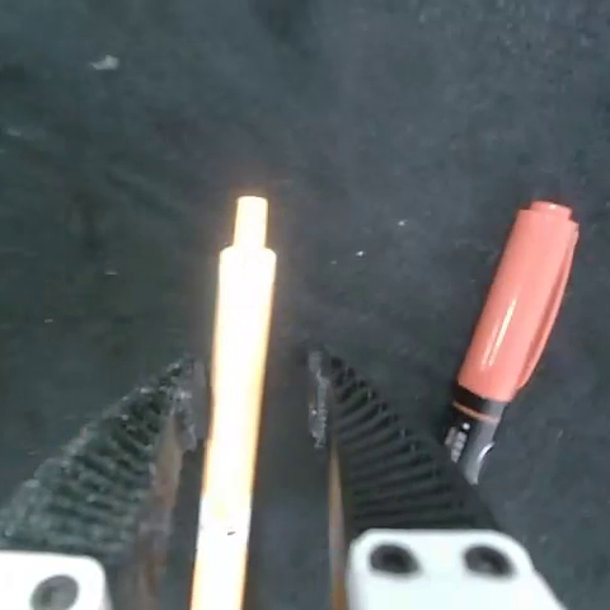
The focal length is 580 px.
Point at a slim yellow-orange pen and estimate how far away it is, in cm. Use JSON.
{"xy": [239, 319], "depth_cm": 11.9}
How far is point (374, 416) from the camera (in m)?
0.105
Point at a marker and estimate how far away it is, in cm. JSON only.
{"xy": [516, 319], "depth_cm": 12.1}
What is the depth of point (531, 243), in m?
0.120
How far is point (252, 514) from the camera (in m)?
0.137
